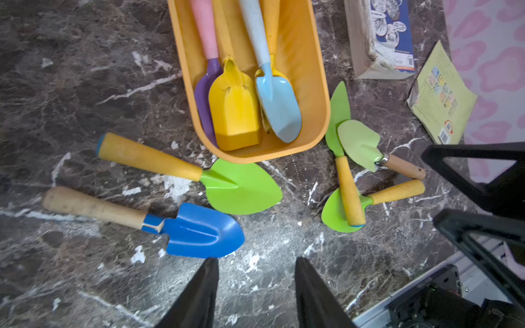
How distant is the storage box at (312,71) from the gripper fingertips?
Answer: 22.0 centimeters
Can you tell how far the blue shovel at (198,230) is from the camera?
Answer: 22.7 centimeters
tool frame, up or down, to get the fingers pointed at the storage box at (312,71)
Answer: Up
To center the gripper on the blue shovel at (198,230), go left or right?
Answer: Left
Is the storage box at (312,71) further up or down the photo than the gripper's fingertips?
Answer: Up
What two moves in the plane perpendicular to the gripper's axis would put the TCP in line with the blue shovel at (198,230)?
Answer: Left 7.2 centimeters; down 8.3 centimeters
